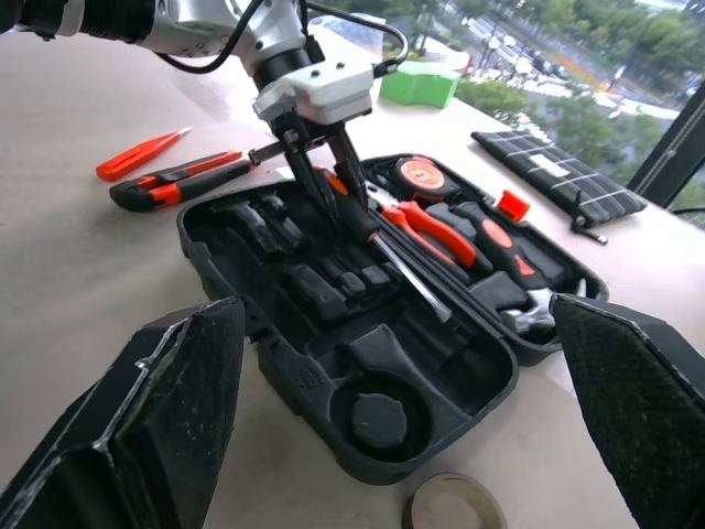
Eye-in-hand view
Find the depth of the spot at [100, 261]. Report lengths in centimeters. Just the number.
31.0
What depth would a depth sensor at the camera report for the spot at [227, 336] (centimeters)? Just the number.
9.1
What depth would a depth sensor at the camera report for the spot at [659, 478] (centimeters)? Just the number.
6.7
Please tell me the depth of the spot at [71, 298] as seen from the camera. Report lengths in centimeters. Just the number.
28.3
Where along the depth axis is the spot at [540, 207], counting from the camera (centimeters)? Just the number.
50.8
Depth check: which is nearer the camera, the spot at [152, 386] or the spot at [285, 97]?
spot at [152, 386]
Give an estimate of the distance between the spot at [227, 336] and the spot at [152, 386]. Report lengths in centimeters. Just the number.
2.9
